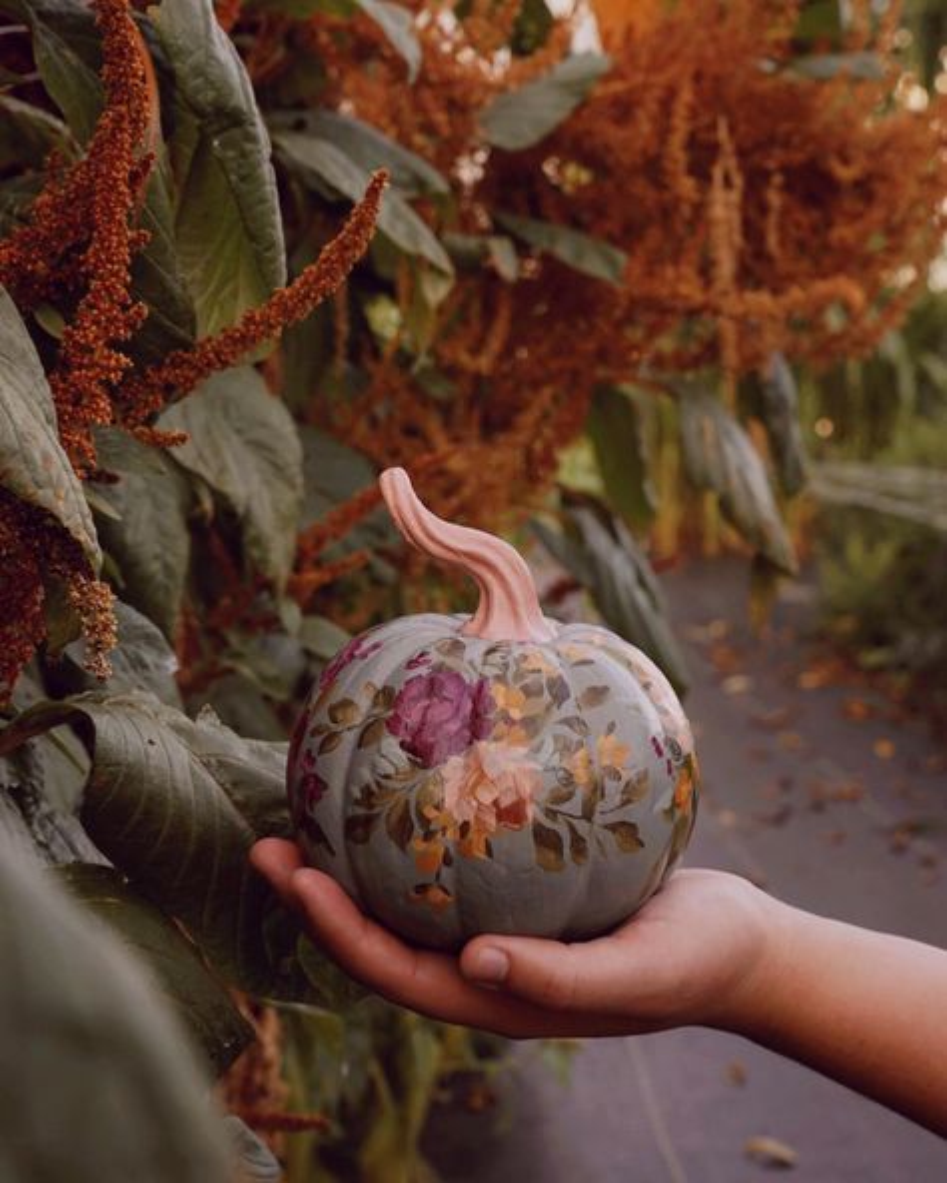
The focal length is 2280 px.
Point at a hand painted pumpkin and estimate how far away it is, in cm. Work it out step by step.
Position in the image: (492, 762)
Endpoints: (352, 642), (648, 894)
Apparent span = √((648 - 352)² + (894 - 642)²) = 389 px
Actual span ≈ 12.0 cm
Depth = focal length · actual span / apparent span = 2280 · 12.0 / 389 = 70.3 cm
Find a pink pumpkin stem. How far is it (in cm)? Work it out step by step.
Position in the image: (476, 562)
Endpoints: (382, 474), (548, 640)
Apparent span = √((548 - 382)² + (640 - 474)²) = 235 px
Actual span ≈ 7.6 cm
Depth = focal length · actual span / apparent span = 2280 · 7.6 / 235 = 73.7 cm
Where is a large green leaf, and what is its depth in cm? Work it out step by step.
Position in the image: (246, 460)
Endpoints: (212, 376), (288, 574)
Apparent span = √((288 - 212)² + (574 - 376)²) = 212 px
Actual span ≈ 8.2 cm
Depth = focal length · actual span / apparent span = 2280 · 8.2 / 212 = 88.2 cm
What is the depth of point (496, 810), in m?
0.690
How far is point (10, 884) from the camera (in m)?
0.406
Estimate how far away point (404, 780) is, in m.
0.698
